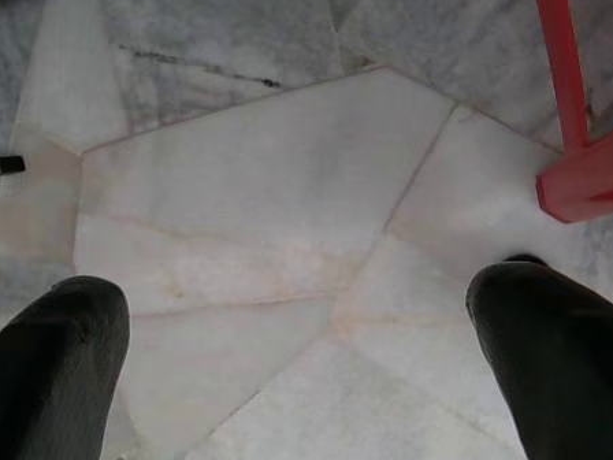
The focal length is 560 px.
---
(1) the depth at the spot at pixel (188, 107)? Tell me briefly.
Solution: 686 millimetres from the camera.
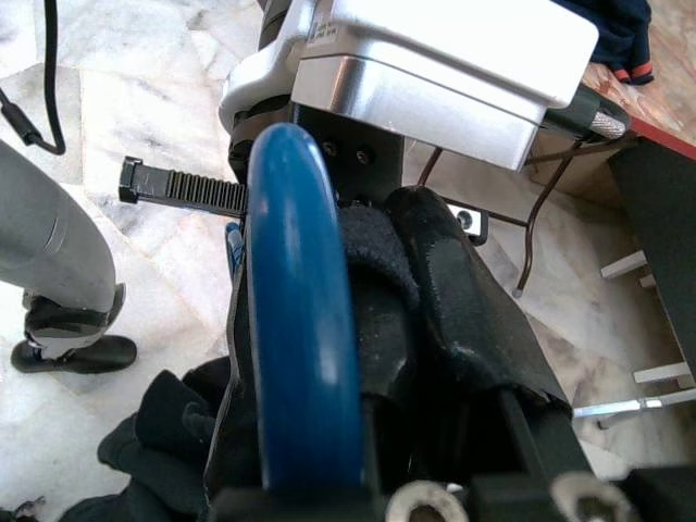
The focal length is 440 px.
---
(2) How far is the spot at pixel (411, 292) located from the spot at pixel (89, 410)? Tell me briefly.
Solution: That's roughly 858 millimetres.
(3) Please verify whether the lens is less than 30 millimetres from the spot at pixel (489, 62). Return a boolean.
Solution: false
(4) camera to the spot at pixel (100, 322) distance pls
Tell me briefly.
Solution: Depth: 497 millimetres.
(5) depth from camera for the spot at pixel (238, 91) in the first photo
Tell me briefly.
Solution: It's 672 millimetres away.
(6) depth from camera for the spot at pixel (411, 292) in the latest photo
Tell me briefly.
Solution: About 65 millimetres.
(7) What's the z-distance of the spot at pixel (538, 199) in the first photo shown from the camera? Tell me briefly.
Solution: Roughly 613 millimetres.
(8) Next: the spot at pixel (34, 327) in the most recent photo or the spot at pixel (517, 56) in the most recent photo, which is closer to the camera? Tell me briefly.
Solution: The nearer one is the spot at pixel (517, 56) in the most recent photo.
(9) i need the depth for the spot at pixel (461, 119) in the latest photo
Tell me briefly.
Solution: About 73 millimetres from the camera.
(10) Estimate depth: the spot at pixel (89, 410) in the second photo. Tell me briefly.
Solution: Around 750 millimetres.
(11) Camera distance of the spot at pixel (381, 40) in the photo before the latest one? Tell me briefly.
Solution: Roughly 636 millimetres.
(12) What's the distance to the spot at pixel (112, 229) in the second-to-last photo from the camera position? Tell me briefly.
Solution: I'd estimate 718 millimetres.
